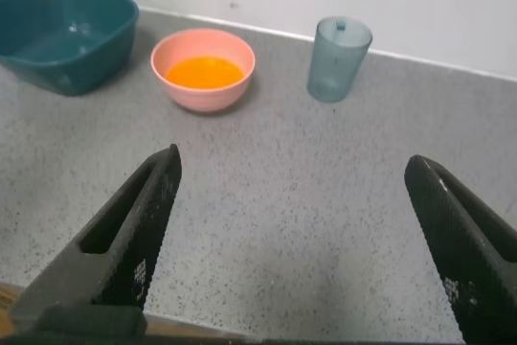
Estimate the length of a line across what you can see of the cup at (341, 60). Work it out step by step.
Actual span ~ 7.3 cm
Opposite edges: (312, 55), (360, 64)
Span in the image = sqrt((360 - 312)**2 + (64 - 55)**2) = 49 px
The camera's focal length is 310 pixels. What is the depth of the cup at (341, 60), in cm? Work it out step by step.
Depth = focal length * actual span / span in the image = 310 * 7.3 / 49 = 46.2 cm
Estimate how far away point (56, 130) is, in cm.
44.1
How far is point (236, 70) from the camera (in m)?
0.500
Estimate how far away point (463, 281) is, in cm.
8.6
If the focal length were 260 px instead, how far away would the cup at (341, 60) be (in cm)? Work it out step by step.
Depth = focal length * actual span / span in the image = 260 * 7.3 / 49 = 38.7 cm
